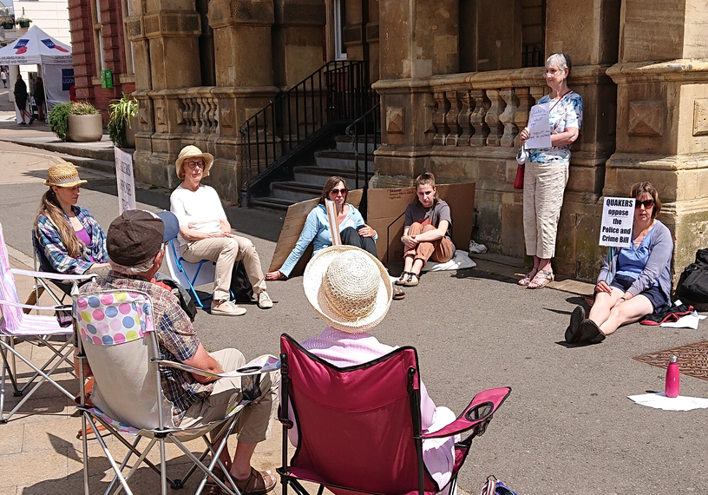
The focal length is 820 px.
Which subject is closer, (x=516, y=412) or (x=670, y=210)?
(x=516, y=412)

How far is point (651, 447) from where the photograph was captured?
4.30 metres

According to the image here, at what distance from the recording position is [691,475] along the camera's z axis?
13.1 ft

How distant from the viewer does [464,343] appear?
6.18 meters

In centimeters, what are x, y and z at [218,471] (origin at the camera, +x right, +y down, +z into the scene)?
(-67, 110, 402)

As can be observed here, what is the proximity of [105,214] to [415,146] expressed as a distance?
5.60 metres

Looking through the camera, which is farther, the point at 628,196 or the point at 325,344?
the point at 628,196

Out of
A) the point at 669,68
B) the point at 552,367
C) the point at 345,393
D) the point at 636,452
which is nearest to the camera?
the point at 345,393

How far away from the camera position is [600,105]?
7543mm

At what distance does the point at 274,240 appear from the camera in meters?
10.4

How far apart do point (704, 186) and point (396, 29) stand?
4262 millimetres

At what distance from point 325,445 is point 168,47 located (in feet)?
42.7

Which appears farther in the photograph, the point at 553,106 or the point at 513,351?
the point at 553,106

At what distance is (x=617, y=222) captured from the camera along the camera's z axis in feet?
21.2

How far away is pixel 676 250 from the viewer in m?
6.97

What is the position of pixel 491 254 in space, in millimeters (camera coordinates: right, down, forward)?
(1525, 82, 9047)

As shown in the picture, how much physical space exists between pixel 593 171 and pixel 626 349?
2240 mm

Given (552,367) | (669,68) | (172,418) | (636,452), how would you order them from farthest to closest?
1. (669,68)
2. (552,367)
3. (636,452)
4. (172,418)

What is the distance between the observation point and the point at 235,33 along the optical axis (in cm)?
1329

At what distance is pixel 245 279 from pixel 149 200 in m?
7.50

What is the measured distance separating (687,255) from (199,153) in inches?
172

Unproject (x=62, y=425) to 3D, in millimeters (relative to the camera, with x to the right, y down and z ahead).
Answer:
(-1732, 1058, 4840)

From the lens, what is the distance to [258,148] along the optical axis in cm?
1327
